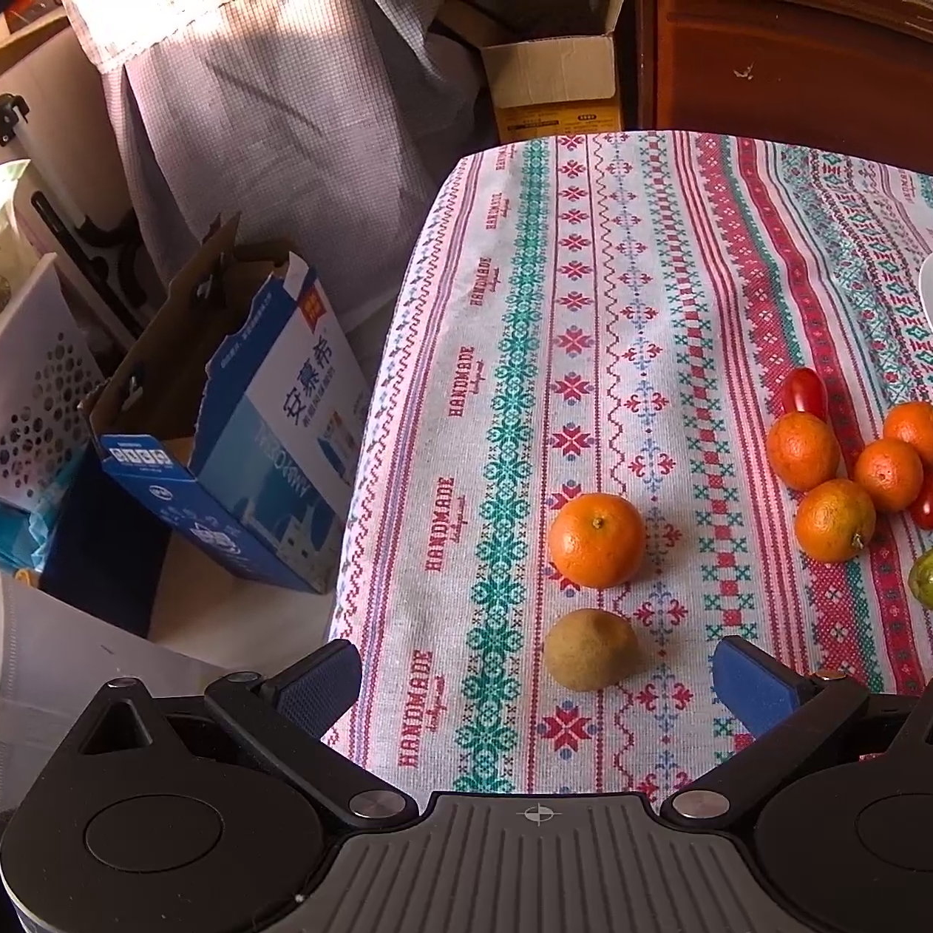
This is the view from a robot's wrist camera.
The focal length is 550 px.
Prompt: how wide would u say the brown fruit near column 591, row 649 is
Roughly is fine. Spell it out.
Response: Twenty-nine millimetres.

Prompt: Which has more distance from the camera: the open blue carton near column 244, row 443 or the brown fruit near column 591, row 649?
Response: The open blue carton.

Prompt: How far is the cardboard box near column 554, row 80 to the brown fruit near column 591, row 649? Roughly is fine. Spell it out.
Response: Five hundred nine millimetres.

Prompt: Quick one: depth of the cardboard box near column 554, row 80? Roughly is fine. Spell it out.
Response: Four hundred five millimetres.

